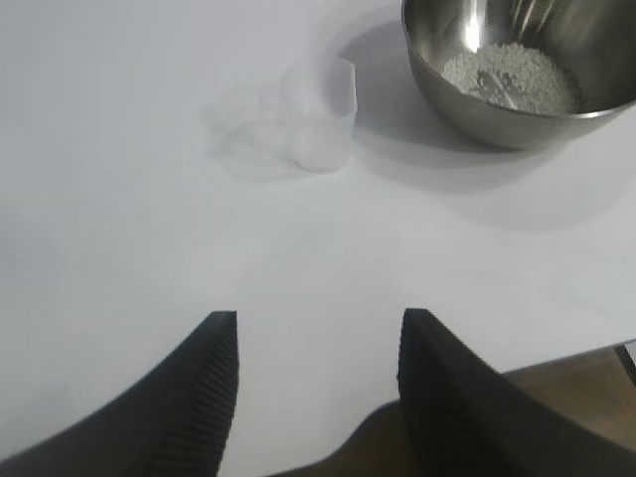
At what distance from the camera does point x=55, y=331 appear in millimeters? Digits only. 329
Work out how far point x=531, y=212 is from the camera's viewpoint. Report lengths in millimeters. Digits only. 372
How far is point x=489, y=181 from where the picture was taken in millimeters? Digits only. 386
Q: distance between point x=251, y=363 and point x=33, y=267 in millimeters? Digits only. 168
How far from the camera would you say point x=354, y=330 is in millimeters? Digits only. 327
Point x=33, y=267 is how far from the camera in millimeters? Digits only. 352
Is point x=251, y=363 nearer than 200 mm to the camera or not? no
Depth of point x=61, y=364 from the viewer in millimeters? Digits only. 318
